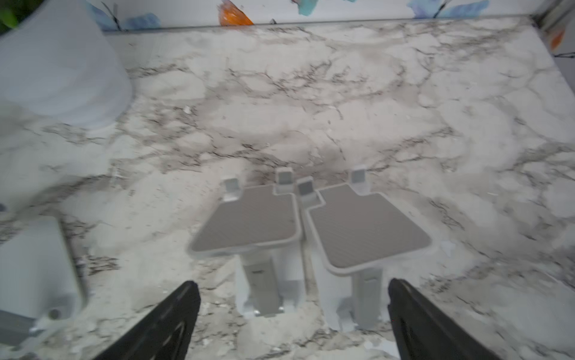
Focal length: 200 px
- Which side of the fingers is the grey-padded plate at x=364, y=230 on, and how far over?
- right 1.9 inches
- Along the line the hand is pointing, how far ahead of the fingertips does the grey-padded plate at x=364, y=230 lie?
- about 1.7 inches
